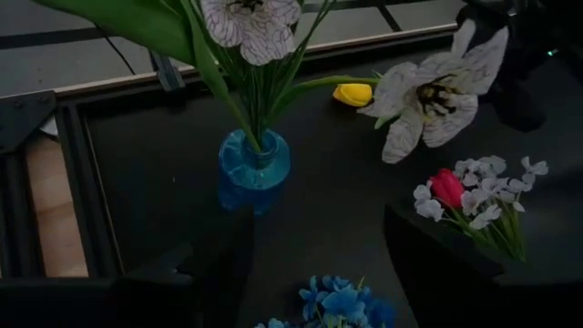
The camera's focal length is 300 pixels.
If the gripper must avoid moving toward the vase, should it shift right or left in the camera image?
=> Right
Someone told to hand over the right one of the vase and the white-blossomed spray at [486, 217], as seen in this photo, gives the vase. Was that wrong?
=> Yes
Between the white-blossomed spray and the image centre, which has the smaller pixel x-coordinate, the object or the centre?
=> The centre
